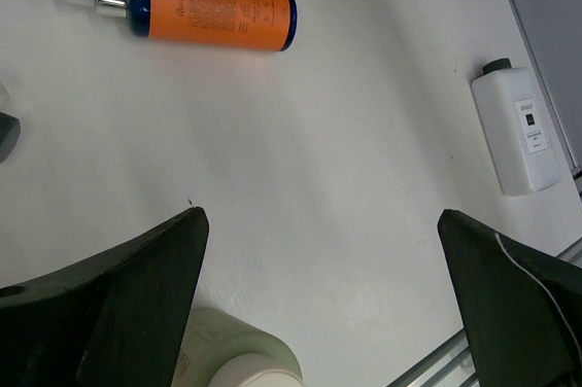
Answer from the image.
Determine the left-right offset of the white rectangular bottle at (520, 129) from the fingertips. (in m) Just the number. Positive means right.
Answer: 0.239
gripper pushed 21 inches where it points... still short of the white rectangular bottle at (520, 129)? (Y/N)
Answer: N.
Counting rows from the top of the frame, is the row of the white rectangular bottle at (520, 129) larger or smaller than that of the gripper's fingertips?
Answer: Smaller.
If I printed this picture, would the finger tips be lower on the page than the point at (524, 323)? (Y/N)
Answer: N.
